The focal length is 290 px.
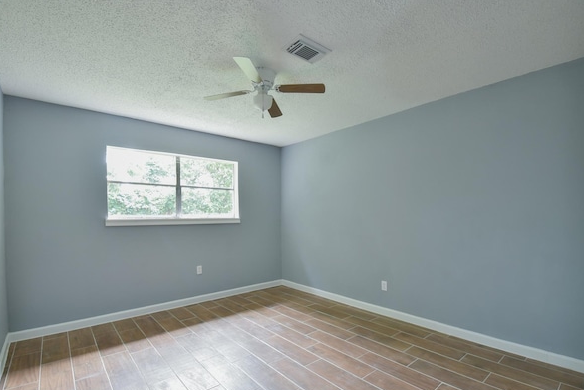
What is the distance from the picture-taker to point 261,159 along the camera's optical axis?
4.80 meters

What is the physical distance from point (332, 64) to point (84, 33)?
1747mm

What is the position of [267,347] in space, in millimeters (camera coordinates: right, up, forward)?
(-230, -1421, 2619)

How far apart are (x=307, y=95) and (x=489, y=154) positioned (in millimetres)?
1805

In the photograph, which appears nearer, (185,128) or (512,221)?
(512,221)

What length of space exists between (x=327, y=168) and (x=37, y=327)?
12.6 ft

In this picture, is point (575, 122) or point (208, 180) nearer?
point (575, 122)

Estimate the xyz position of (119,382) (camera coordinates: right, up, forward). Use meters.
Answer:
(-1.28, -1.39, 2.04)

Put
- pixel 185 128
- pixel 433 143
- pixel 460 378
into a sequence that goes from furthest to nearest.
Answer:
1. pixel 185 128
2. pixel 433 143
3. pixel 460 378

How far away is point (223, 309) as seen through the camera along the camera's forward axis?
363cm

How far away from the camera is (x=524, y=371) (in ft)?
7.36

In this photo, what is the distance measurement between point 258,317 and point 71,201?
2461 mm

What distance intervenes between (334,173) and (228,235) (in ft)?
6.02

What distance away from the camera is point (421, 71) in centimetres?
247

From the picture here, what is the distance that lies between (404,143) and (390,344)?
7.07ft

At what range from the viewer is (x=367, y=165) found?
3.75 m

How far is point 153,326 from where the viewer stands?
3.06 metres

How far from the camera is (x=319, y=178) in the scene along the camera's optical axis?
436 cm

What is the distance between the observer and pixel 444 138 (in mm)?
3042

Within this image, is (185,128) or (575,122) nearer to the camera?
(575,122)

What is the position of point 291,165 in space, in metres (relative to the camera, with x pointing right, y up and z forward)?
(-0.02, 0.50, 4.86)

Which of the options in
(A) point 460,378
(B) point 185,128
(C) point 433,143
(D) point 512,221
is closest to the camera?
(A) point 460,378

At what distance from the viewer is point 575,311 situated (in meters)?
2.28
